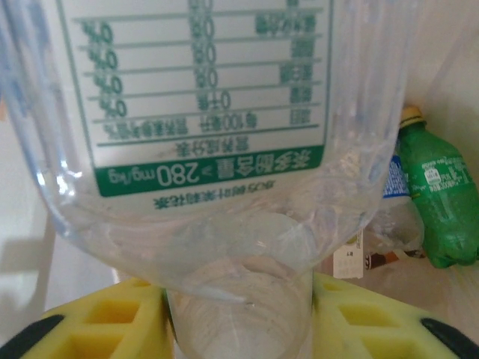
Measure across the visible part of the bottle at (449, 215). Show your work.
True size ≈ 12.9 cm
Opposite edges: (428, 132), (462, 264)
Size in the image = sqrt((462 - 428)^2 + (264 - 132)^2) = 136 px
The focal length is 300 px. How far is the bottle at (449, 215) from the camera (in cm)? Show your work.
Depth = focal length * true size / size in the image = 300 * 12.9 / 136 = 28.5 cm
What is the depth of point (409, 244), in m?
0.264
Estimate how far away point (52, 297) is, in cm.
64.9
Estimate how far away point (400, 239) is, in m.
0.262
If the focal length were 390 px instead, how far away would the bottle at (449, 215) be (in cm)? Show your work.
Depth = focal length * true size / size in the image = 390 * 12.9 / 136 = 37.0 cm
